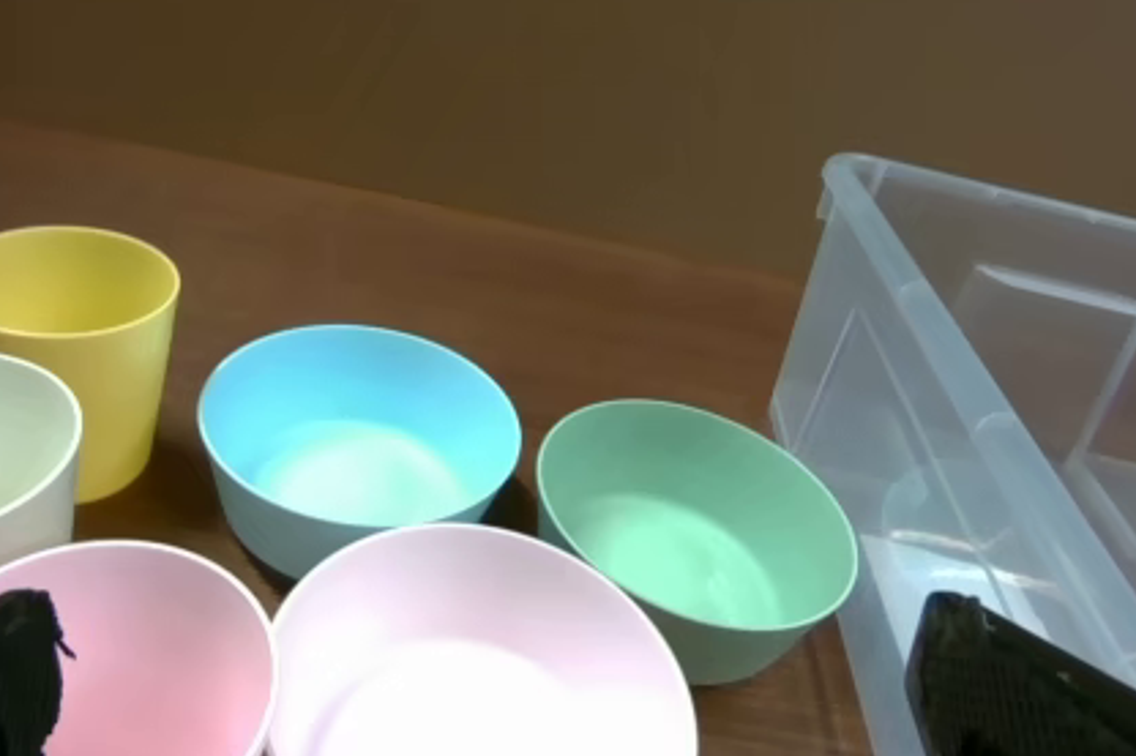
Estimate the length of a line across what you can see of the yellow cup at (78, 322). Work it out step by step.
Actual size ≈ 8.5 cm
Edges: (5, 232), (155, 417)
Apparent size = √((155 - 5)² + (417 - 232)²) = 238 px
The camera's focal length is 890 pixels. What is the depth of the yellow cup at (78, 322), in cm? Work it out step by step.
Distance = focal length · actual size / apparent size = 890 · 8.5 / 238 = 31.8 cm
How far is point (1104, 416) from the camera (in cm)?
45.3
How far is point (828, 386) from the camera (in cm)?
39.0
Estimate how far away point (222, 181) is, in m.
0.594
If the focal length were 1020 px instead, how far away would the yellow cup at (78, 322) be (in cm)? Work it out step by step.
Distance = focal length · actual size / apparent size = 1020 · 8.5 / 238 = 36.4 cm
